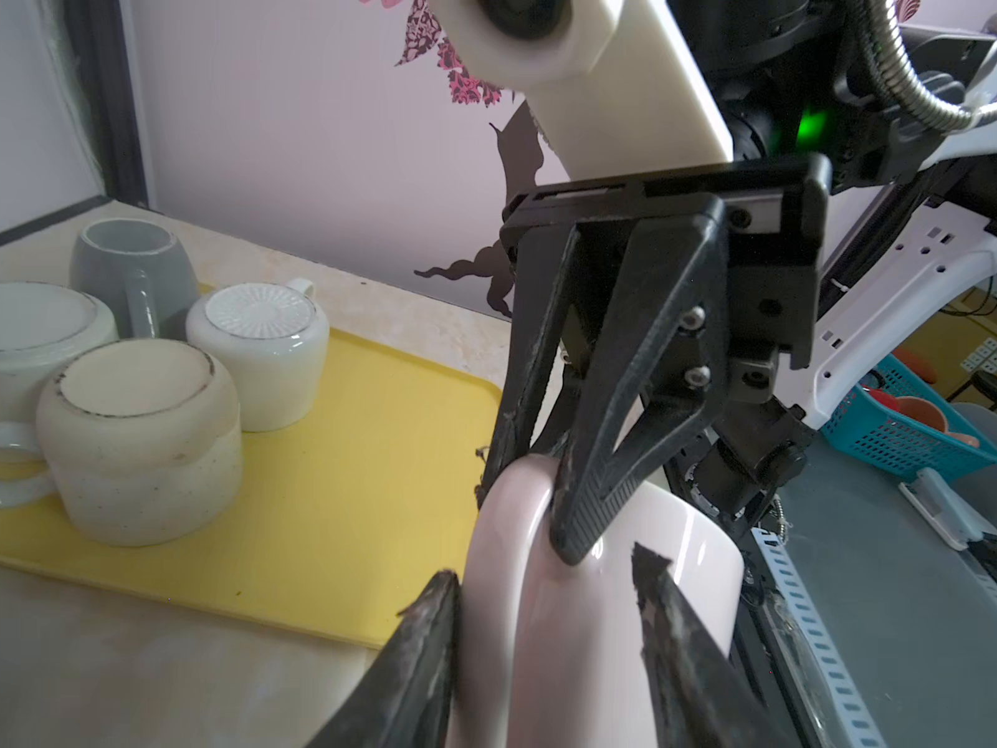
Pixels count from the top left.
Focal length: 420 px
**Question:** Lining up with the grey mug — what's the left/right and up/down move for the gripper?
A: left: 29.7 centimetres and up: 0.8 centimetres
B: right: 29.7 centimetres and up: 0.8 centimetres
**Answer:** A

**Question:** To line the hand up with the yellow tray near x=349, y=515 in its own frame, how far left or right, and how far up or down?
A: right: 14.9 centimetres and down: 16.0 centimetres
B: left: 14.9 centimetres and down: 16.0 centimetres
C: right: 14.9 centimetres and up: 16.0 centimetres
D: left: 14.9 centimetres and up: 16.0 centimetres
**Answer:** B

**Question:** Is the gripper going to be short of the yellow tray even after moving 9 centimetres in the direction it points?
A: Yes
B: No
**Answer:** A

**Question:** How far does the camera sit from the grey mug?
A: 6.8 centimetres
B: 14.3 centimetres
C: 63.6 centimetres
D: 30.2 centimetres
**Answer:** D

